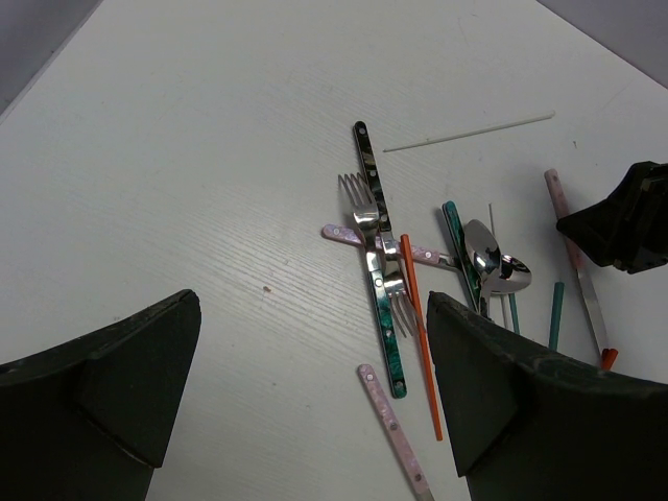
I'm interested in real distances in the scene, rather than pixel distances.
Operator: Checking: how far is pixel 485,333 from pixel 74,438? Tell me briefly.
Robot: Pixel 485,333 and pixel 74,438 are 91 millimeters apart.
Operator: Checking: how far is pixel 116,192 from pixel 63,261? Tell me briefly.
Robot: Pixel 116,192 and pixel 63,261 are 68 millimeters apart.
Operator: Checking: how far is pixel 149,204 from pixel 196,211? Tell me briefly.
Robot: Pixel 149,204 and pixel 196,211 are 38 millimeters apart.
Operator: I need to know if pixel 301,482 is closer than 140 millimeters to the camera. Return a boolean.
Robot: false
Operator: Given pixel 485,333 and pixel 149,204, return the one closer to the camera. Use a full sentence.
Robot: Of pixel 485,333 and pixel 149,204, the shallower in depth is pixel 485,333.
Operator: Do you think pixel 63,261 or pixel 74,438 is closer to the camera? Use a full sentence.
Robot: Measured from the camera, the closer of pixel 63,261 and pixel 74,438 is pixel 74,438.
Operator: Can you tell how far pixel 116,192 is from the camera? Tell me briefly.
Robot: The distance from the camera to pixel 116,192 is 336 millimeters.
